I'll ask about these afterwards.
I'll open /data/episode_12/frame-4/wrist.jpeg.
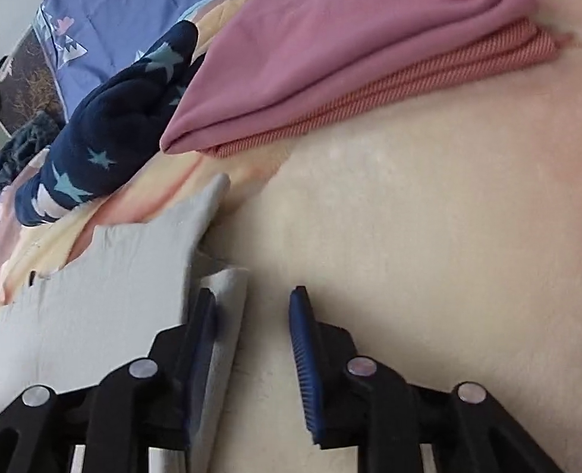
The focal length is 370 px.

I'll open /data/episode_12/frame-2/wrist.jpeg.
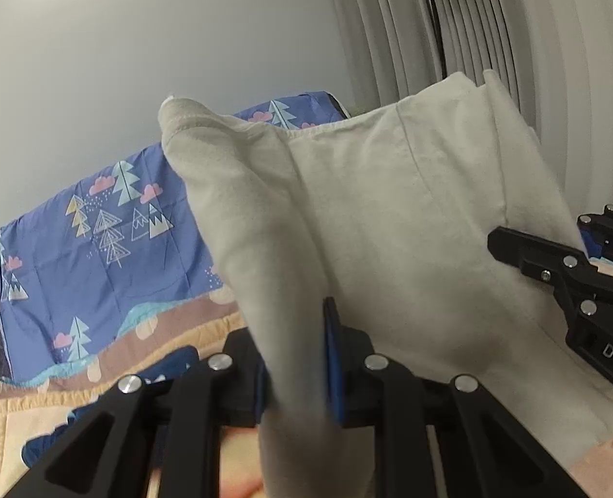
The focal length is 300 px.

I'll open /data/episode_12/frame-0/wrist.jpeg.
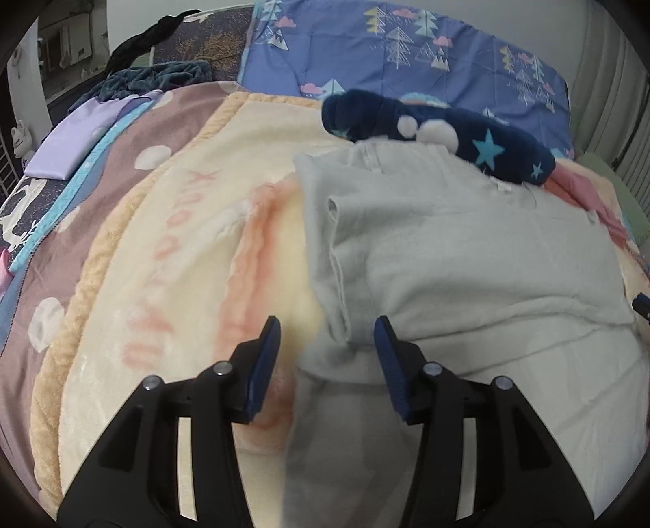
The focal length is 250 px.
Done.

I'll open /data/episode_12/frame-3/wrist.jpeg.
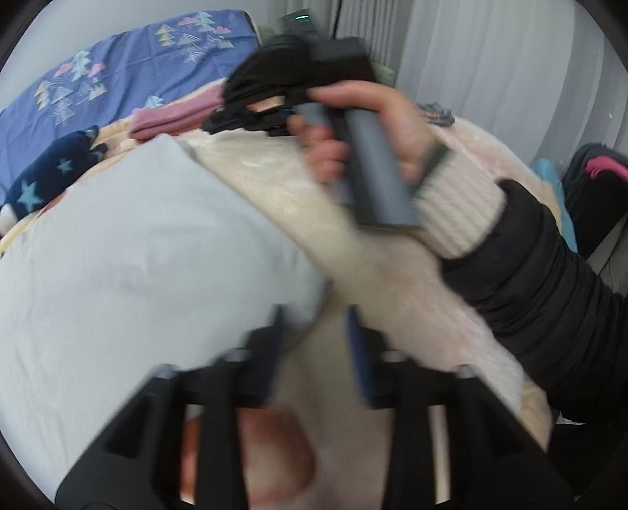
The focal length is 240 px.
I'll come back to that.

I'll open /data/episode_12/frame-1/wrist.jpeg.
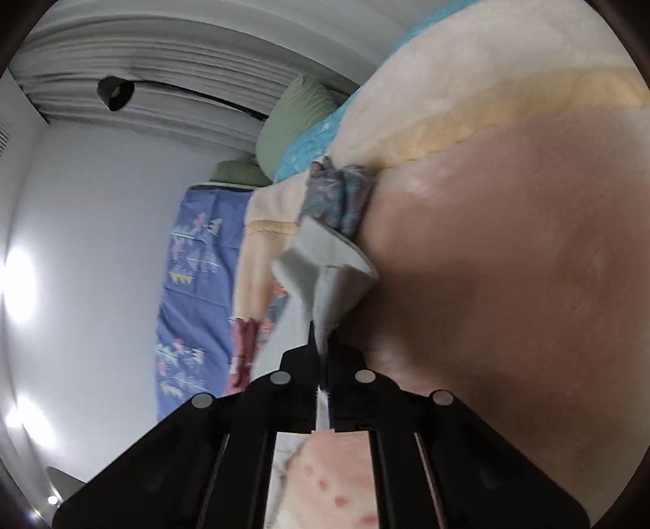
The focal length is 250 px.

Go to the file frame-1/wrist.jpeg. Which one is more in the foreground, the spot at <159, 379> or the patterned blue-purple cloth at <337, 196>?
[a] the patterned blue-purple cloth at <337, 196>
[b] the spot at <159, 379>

a

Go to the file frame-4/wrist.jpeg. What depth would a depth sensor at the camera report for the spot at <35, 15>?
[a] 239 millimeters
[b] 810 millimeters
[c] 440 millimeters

b

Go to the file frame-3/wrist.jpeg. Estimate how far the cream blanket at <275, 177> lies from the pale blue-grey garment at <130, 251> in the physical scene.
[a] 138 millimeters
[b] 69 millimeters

a

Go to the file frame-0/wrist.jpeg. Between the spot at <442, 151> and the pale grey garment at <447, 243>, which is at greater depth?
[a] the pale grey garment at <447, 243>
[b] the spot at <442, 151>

b

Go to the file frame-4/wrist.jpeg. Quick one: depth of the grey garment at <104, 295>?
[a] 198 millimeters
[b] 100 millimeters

a

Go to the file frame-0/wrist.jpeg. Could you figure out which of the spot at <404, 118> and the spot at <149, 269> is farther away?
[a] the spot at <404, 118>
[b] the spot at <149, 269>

a

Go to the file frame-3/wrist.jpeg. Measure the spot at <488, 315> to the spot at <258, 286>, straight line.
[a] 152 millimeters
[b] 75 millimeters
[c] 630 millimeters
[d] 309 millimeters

a

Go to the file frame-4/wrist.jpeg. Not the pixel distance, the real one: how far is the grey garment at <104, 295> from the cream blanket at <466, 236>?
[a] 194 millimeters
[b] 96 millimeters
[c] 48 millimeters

a

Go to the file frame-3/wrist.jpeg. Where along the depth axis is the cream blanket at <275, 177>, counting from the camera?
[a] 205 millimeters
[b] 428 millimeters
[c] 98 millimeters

a

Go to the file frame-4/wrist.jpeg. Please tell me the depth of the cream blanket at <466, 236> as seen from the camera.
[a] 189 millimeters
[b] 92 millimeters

b

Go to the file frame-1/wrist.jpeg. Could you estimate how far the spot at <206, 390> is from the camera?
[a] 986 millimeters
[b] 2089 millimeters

a

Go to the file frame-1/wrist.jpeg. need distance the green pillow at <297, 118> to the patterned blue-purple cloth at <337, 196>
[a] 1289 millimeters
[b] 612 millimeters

b

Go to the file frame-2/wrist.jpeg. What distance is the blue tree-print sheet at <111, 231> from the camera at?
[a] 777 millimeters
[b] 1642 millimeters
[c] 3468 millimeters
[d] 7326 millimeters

a

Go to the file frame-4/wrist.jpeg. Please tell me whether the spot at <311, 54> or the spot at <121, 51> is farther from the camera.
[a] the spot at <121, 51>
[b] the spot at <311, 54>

a

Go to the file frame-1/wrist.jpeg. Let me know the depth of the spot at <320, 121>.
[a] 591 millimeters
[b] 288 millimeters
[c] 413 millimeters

a

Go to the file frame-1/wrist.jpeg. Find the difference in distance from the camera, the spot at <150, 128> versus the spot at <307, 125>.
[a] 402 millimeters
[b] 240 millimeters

a

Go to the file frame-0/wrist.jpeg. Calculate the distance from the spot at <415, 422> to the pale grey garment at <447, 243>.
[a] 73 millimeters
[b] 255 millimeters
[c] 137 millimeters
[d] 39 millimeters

c

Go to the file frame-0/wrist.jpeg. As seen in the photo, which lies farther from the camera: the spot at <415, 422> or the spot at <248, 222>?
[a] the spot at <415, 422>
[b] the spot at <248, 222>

b

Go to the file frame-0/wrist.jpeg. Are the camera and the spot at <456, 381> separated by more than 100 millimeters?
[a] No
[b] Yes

a

